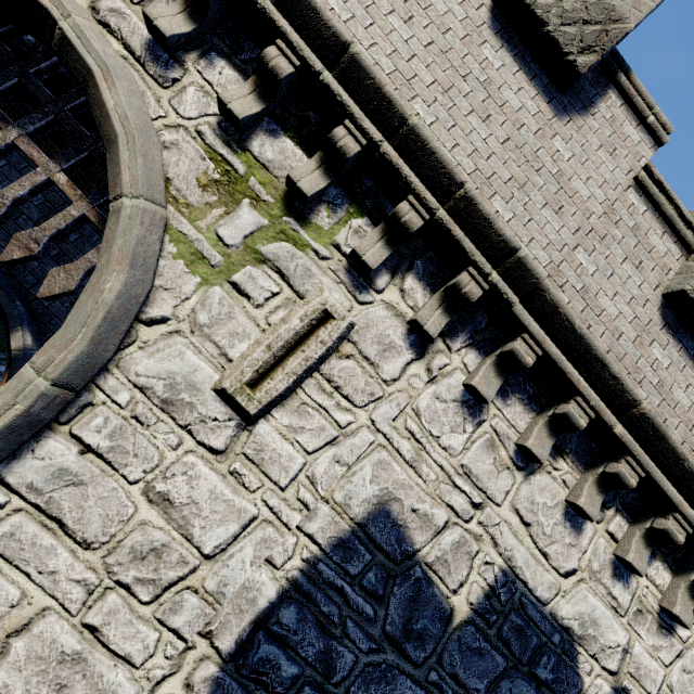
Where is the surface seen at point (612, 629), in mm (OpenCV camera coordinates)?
(3307, 3523, 4328)

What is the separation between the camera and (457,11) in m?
3.87

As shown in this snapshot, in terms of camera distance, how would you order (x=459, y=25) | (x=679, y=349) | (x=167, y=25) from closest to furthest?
(x=167, y=25), (x=459, y=25), (x=679, y=349)

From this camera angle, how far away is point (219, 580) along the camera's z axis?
3.27m

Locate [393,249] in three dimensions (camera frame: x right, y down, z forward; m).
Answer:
(0.51, -1.08, 3.85)

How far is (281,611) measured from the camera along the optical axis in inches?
134

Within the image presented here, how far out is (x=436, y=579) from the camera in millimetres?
3826

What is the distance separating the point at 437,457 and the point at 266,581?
85.5 inches

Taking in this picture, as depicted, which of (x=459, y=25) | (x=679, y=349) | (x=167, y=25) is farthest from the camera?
(x=679, y=349)

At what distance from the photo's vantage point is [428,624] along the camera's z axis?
3.77 meters

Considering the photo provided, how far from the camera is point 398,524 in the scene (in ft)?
12.4

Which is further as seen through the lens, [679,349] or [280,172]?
[679,349]

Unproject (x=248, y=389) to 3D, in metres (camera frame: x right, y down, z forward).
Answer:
(-0.95, 0.42, 3.36)

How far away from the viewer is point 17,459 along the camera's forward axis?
298 cm

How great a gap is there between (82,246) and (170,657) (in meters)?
5.59

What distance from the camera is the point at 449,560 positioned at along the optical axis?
3883 mm

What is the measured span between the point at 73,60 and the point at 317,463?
4.44 meters

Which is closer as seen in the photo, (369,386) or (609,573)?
(369,386)

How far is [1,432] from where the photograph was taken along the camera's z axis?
2.79 metres

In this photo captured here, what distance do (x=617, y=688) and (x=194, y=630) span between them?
16.8 feet

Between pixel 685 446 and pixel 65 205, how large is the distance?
929 cm

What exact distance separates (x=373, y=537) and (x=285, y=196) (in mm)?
3763

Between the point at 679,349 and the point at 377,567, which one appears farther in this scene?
the point at 679,349
